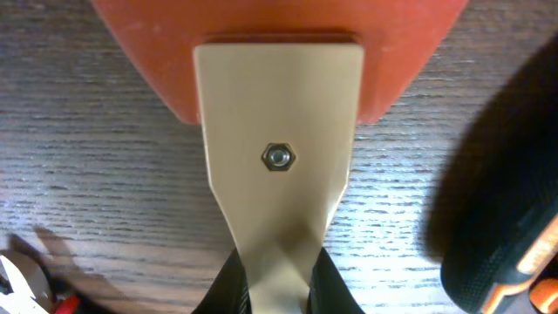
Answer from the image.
What is the distance between the camera and the spot at pixel (449, 255)? (Unit: m)
0.089
Find the depth of the spot at pixel (85, 128). (Unit: m)
0.081
Find out if the spot at pixel (370, 241) is farther than 0.2 m from the camera
Answer yes or no.
No.
What's the distance from my viewpoint to the spot at pixel (76, 84)? (Unit: m)
0.076
I want to know how far the spot at pixel (37, 296) is from the camera. (Unit: m)
0.096
Is the spot at pixel (425, 108) less than 0.1 m from the camera? Answer yes or no.
Yes.
From this vantage point, how far off is the spot at pixel (472, 266)? (Unit: m)
0.079
need distance the spot at pixel (449, 255) to the spot at pixel (37, 296)
(Unit: m)
0.137
